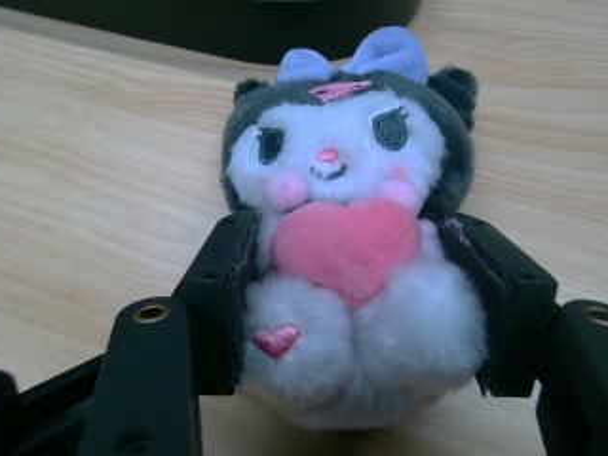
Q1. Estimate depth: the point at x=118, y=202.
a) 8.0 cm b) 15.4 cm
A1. b)

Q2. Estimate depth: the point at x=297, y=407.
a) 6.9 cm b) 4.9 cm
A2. a)

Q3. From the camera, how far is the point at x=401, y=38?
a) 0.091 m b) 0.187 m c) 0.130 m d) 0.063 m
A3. c)

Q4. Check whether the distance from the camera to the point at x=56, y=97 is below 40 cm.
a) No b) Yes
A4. b)

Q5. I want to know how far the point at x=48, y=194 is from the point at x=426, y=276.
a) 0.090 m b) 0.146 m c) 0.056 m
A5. b)

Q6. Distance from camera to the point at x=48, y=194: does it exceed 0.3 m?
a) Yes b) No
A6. b)

